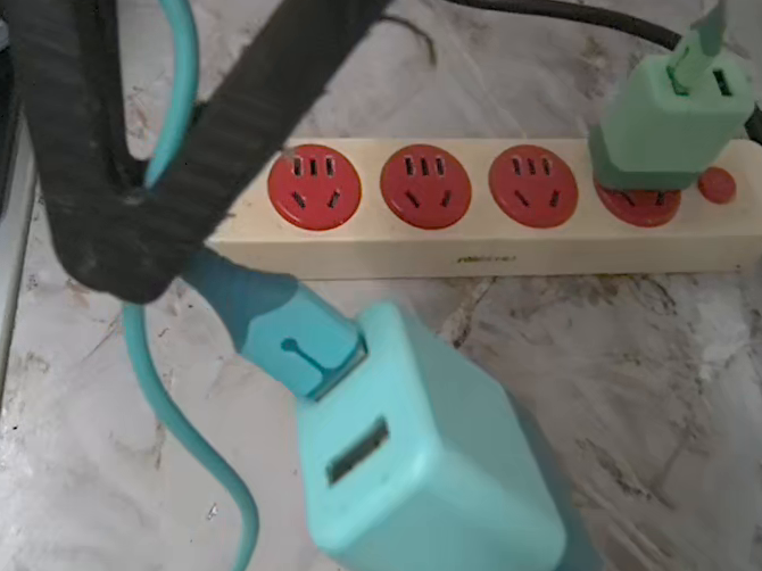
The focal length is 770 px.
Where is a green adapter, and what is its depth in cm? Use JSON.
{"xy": [685, 105], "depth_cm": 27.0}
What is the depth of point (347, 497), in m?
0.111
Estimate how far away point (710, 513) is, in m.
0.293
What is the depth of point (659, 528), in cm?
28.9
